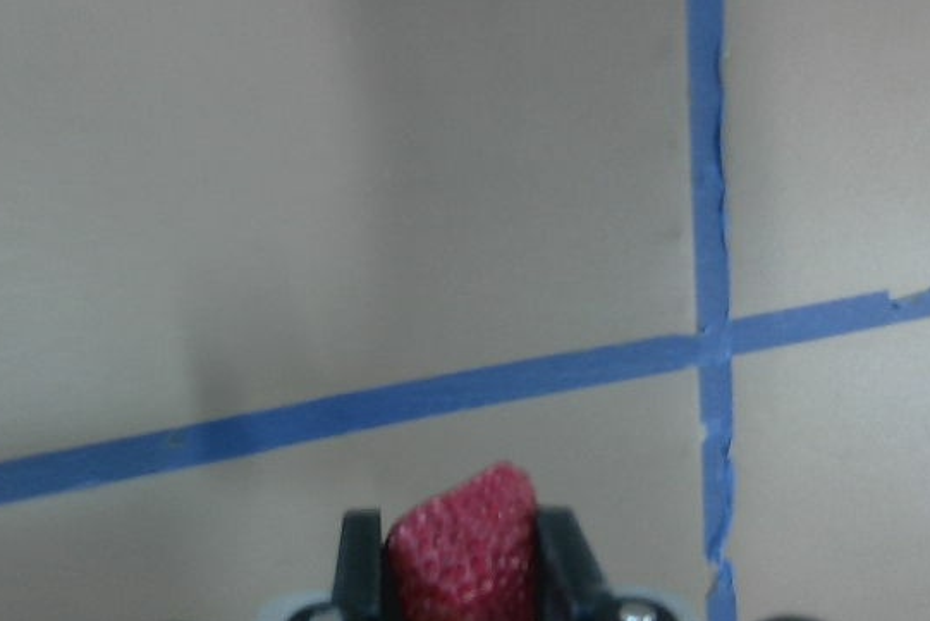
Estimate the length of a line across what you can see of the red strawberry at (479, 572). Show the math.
Actual size ≈ 2.7 cm
Edges: (392, 572), (535, 572)
Apparent size = 535 − 392 = 143 px
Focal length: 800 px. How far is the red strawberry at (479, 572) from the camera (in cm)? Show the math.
Distance = focal length × actual size ÷ apparent size = 800 × 2.7 ÷ 143 = 15.1 cm
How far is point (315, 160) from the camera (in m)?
0.17
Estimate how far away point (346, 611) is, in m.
0.12
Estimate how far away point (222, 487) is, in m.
0.18
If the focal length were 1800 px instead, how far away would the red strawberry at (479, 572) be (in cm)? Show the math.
Distance = focal length × actual size ÷ apparent size = 1800 × 2.7 ÷ 143 = 34.0 cm
